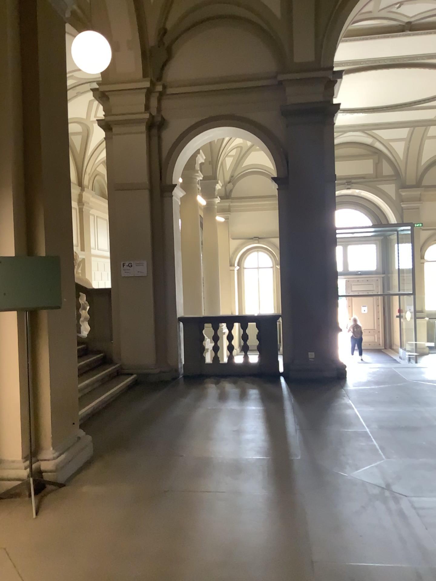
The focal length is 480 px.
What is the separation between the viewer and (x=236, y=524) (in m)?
3.09

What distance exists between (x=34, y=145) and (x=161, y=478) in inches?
112

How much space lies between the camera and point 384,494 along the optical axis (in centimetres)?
343

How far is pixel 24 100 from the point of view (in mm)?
3826

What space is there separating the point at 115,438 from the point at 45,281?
194 centimetres

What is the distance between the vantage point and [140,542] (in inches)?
114

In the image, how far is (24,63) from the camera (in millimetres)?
3828

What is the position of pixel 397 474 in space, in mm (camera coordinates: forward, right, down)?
(3756, 1403, 1481)

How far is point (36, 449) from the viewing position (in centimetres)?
381

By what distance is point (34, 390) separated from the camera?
3.76m

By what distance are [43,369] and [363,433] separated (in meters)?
3.02

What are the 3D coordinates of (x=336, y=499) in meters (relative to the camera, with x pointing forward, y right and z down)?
(3.38, 0.83, 1.51)

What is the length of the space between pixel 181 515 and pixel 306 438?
1774 millimetres

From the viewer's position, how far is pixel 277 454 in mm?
4250

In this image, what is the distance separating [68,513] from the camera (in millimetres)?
3285

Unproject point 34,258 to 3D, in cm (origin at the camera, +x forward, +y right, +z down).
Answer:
(366, -139, -19)
